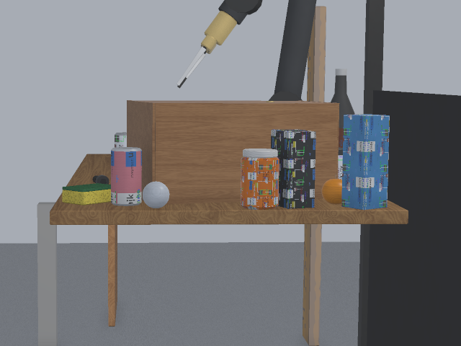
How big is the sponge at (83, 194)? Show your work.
True span: about 10.4 cm
Edge pixels: (62, 197), (110, 192)
Apparent span = sqrt((110 - 62)^2 + (197 - 192)^2) = 48 px
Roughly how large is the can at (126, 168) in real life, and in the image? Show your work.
True span: about 12.5 cm
Edge pixels: (126, 147), (126, 205)
Apparent span = 205 - 147 = 58 px
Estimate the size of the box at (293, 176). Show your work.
True span: about 16.7 cm
Edge pixels: (293, 129), (293, 207)
Apparent span = 207 - 129 = 78 px
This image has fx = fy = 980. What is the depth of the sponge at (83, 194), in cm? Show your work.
Distance = focal length * true span / apparent span = 980 * 10.4 / 48 = 212.3 cm
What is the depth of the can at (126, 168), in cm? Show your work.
Distance = focal length * true span / apparent span = 980 * 12.5 / 58 = 211.2 cm
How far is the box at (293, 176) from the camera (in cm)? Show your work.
Distance = focal length * true span / apparent span = 980 * 16.7 / 78 = 209.8 cm
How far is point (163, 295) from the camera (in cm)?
517.6
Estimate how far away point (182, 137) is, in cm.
212.4
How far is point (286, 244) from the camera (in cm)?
679.6
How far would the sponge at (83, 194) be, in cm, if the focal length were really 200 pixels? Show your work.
Distance = focal length * true span / apparent span = 200 * 10.4 / 48 = 43.3 cm
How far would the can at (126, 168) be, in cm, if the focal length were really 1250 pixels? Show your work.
Distance = focal length * true span / apparent span = 1250 * 12.5 / 58 = 269.4 cm
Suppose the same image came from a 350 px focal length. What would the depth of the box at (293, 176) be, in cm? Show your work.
Distance = focal length * true span / apparent span = 350 * 16.7 / 78 = 74.9 cm
